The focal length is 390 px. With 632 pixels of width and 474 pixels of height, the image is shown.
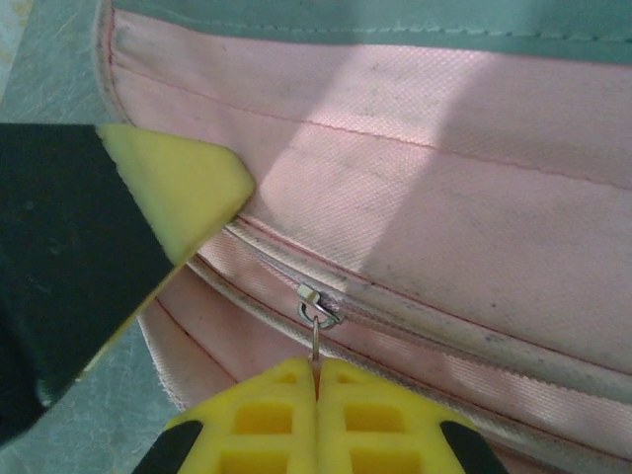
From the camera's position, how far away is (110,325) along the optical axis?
7.8 centimetres

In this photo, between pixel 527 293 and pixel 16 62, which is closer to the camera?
pixel 527 293

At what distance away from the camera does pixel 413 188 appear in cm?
9.5

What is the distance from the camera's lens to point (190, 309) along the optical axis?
130mm

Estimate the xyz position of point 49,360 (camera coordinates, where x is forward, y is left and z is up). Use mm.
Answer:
(72, 51, -24)

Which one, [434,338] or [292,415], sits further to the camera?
[434,338]

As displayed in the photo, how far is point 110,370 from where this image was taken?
25.4 centimetres

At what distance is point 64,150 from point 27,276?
0.090 feet

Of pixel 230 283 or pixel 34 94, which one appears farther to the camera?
pixel 34 94

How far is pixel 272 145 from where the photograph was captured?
0.376 ft

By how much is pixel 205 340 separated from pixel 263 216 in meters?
0.05

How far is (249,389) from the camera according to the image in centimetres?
7.5

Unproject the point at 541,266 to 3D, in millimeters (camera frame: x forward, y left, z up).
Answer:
(83, -48, -7)

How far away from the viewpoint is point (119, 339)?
0.26m

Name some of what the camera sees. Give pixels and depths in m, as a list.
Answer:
- slider (318, 304): 0.104 m

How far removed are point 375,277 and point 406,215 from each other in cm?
1.7

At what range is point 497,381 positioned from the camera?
0.09m

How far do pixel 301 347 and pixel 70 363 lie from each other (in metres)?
0.06
